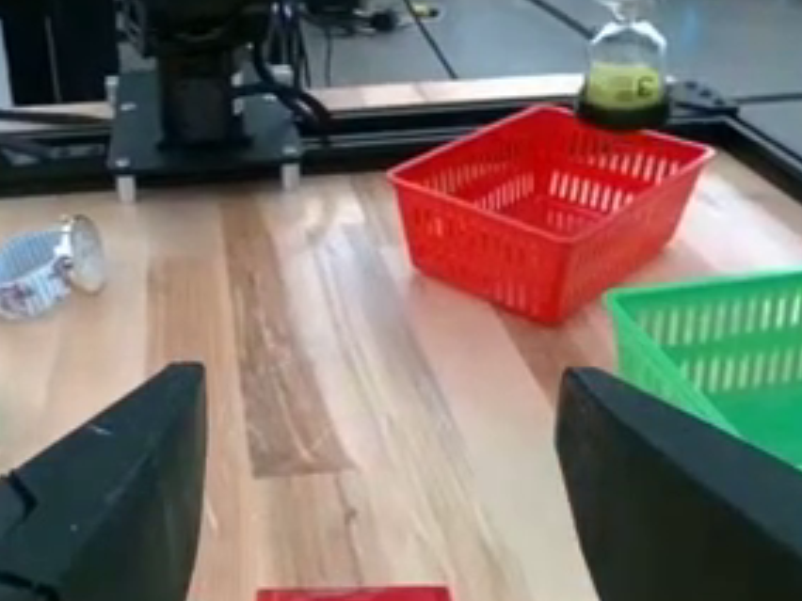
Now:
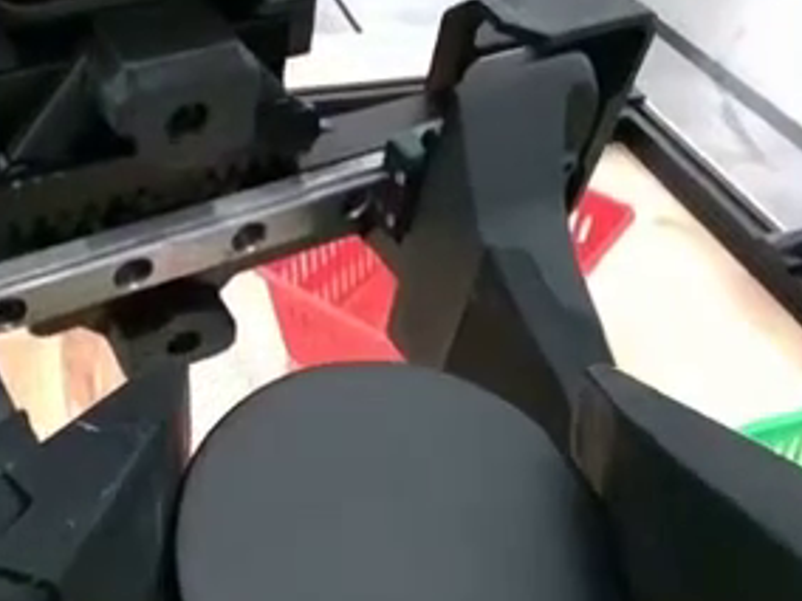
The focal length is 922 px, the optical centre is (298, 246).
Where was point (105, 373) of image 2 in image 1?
[262, 273]
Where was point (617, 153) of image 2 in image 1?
[715, 153]
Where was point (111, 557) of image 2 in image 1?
on the gripper
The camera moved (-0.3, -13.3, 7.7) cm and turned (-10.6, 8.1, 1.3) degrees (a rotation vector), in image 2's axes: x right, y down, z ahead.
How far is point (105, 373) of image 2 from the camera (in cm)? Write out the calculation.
Same point in image 1: (262, 273)
Lens distortion: small
With the camera's turn undone = (262, 273) rotated by (10.6, -8.1, -1.3) degrees = (127, 102)
Disparity in y = 102 - 373 = -271 px
Pixels from centre = 102 - 246 = -144 px
Depth = (focal length * move down - pixels from centre * move ahead) / disparity = (922 * (-13.3) - (-144) * 7.7) / (-271) = (-12262.6 - (-1108.8)) / (-271) = -11153.8 / (-271) = 41.2 cm
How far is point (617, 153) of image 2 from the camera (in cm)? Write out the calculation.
Same point in image 1: (715, 153)
Lens distortion: small
With the camera's turn undone = (715, 153) rotated by (10.6, -8.1, -1.3) degrees = (574, -23)
Disparity in y = -23 - 153 = -176 px
Pixels from centre = -23 - 246 = -269 px
Depth = (focal length * move down - pixels from centre * move ahead) / disparity = (922 * (-13.3) - (-269) * 7.7) / (-176) = (-12262.6 - (-2071.3)) / (-176) = -10191.3 / (-176) = 57.9 cm
